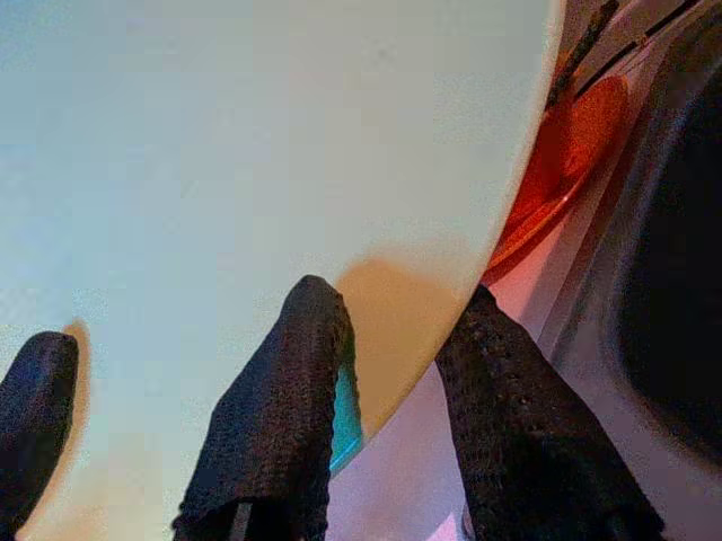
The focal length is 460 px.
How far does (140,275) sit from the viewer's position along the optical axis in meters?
0.15

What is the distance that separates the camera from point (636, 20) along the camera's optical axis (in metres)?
0.43

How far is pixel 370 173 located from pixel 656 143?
273 millimetres

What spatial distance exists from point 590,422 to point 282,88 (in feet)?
0.38

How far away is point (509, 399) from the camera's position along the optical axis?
66 millimetres

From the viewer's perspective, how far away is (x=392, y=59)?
11.6 centimetres

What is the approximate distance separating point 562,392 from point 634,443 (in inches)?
4.58

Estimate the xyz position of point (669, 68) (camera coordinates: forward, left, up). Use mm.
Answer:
(353, -248, 158)

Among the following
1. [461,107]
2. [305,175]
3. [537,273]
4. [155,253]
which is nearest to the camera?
[461,107]

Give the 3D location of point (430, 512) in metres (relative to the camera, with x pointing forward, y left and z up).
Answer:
(0.226, -0.037, -0.124)

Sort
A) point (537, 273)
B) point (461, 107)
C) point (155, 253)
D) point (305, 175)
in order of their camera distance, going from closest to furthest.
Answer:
point (461, 107) < point (305, 175) < point (155, 253) < point (537, 273)

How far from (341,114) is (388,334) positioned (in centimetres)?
6.3

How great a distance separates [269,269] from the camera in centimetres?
12.5

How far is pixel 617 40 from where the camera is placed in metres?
0.44

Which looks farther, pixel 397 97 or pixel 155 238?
pixel 155 238

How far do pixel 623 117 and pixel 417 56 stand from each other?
12.90 inches

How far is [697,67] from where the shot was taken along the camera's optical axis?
319mm

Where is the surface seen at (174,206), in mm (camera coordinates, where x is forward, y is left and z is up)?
(147, 60, 20)

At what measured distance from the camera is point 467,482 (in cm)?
7.4

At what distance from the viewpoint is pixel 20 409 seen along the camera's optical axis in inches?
5.80

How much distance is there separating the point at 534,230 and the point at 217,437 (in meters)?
0.32

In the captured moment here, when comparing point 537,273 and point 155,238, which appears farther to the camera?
point 537,273

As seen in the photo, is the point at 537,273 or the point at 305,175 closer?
the point at 305,175
